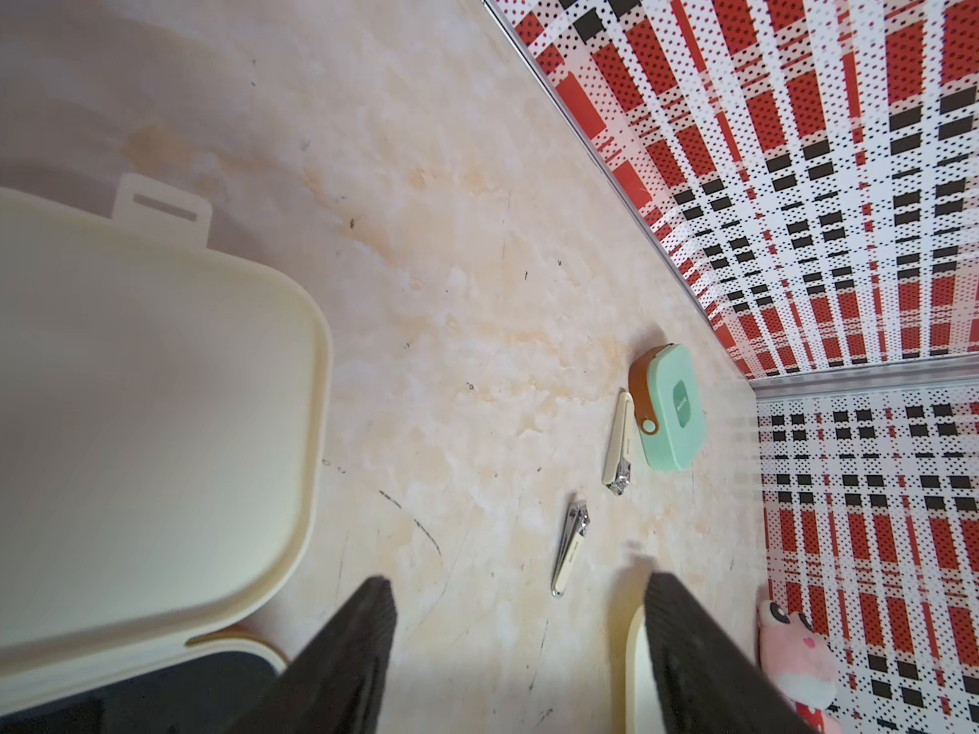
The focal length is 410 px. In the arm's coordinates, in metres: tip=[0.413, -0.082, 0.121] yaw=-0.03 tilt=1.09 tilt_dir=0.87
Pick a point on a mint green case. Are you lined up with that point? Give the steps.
Mint green case: pixel (673, 434)
Going straight down, the gripper lands at: (311, 557)
Error right in the image ≈ 0.311 m
Error up in the image ≈ 0.075 m
Image right, in the arm's axes = (cos(yaw), sin(yaw)) = (cos(-0.03), sin(-0.03)) = (1.000, -0.030)
Image up, in the arm's axes = (-sin(yaw), cos(yaw)) = (0.030, 1.000)
Move = error right · image right + error up · image up = 0.311 · (1.000, -0.030) + 0.075 · (0.030, 1.000) = (0.313, 0.066) m
Goal = tip + move = (0.413, -0.082) + (0.313, 0.066) = (0.726, -0.016) m
Distance to move = √(0.313² + 0.066²) = 0.320 m
Lined up (within 0.02 m)? 0.320 ≥ 0.02, so no
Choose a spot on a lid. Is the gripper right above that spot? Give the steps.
Lid: pixel (126, 365)
Going straight down, the gripper lands at: (311, 557)
Error right in the image ≈ -0.069 m
Error up in the image ≈ 0.053 m
Image right, in the arm's axes = (cos(yaw), sin(yaw)) = (cos(-0.03), sin(-0.03)) = (1.000, -0.030)
Image up, in the arm's axes = (-sin(yaw), cos(yaw)) = (0.030, 1.000)
Move = error right · image right + error up · image up = -0.069 · (1.000, -0.030) + 0.053 · (0.030, 1.000) = (-0.067, 0.055) m
Goal = tip + move = (0.413, -0.082) + (-0.067, 0.055) = (0.346, -0.027) m
Distance to move = √((-0.067)² + 0.055²) = 0.087 m
Lined up (within 0.02 m)? 0.087 ≥ 0.02, so no
